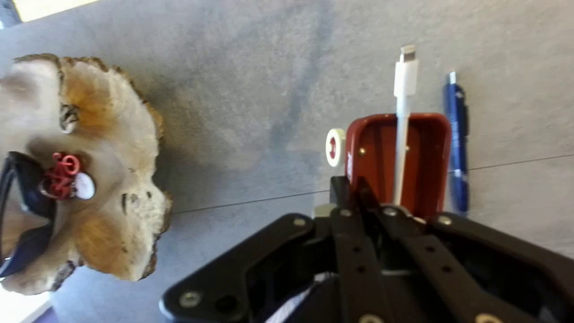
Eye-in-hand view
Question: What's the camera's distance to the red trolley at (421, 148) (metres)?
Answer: 0.172 metres.

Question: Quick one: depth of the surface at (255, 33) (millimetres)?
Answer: 297 millimetres.

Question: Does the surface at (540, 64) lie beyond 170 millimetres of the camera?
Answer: Yep.

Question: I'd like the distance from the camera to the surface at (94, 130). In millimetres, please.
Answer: 318 millimetres.

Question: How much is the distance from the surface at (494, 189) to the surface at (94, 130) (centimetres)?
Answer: 38.4 centimetres.

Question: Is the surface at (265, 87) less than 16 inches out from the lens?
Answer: Yep.

